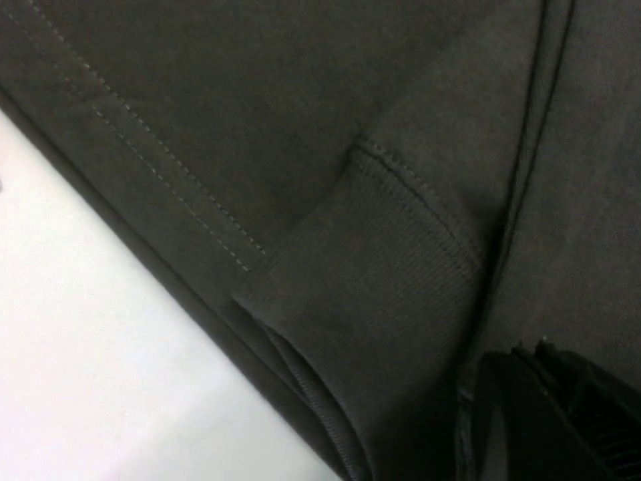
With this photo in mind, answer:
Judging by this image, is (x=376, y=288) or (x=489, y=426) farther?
(x=376, y=288)

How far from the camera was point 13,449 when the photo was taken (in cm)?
16.8

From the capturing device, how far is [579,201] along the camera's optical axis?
154 mm

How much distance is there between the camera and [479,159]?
152mm

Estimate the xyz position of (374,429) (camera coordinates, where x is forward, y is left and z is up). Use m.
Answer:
(0.155, -0.014, -0.048)

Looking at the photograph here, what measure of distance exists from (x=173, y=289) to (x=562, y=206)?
4.05 inches

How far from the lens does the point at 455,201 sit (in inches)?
5.96

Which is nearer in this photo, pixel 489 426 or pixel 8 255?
pixel 489 426

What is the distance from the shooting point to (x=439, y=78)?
0.154 metres

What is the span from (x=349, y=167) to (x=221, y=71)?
4.2 cm

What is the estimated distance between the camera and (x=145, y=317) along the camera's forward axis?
164 millimetres

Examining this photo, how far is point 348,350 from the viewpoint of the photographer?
0.153 metres

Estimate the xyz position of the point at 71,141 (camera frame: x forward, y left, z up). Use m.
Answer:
(0.162, 0.067, 0.027)

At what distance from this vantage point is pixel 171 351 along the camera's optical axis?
6.44 inches

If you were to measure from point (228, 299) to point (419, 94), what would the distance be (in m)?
0.073

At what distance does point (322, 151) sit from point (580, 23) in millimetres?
70

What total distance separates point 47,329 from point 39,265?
18 millimetres

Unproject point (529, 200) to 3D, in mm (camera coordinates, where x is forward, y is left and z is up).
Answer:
(153, -52, 10)

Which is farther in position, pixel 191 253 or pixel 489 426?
pixel 191 253

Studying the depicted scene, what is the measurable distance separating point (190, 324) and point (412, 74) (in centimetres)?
8.8

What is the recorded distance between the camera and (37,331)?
0.543ft
